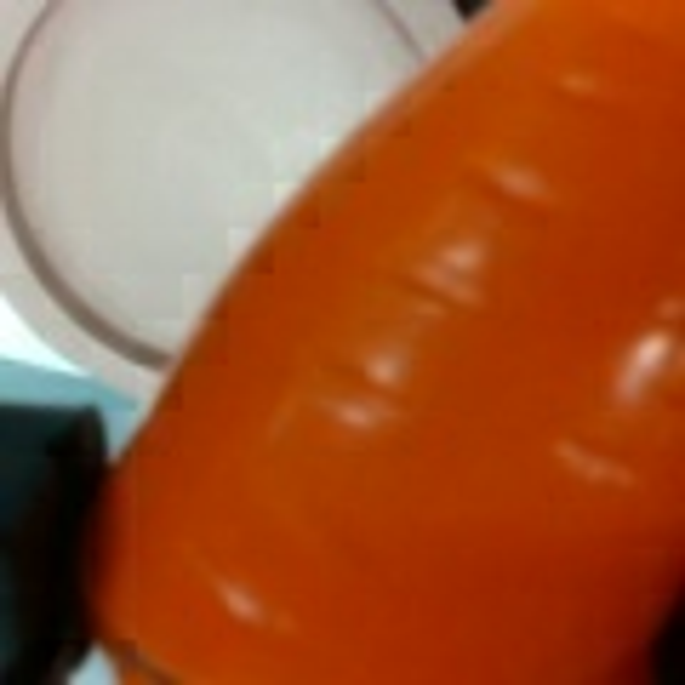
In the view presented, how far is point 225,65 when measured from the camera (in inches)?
8.40

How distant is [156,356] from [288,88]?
81 millimetres

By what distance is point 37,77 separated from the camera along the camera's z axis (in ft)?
0.69

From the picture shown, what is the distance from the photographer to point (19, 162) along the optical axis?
8.62 inches

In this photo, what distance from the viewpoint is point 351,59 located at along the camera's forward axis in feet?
0.68

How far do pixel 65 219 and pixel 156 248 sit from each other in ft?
0.08

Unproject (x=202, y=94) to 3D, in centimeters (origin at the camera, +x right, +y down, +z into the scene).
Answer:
(-4.2, -6.9, 21.7)

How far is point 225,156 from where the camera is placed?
0.22 m

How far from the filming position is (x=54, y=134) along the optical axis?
21.8cm

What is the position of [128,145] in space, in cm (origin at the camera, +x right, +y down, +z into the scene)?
(-6.2, -5.7, 22.2)

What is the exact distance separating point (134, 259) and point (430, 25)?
3.89 inches

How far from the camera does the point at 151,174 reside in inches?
8.87

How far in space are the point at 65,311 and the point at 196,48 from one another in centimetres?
7.5

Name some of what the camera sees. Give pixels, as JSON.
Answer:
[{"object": "carrot", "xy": [430, 385]}]

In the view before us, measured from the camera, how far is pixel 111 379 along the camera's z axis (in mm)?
235
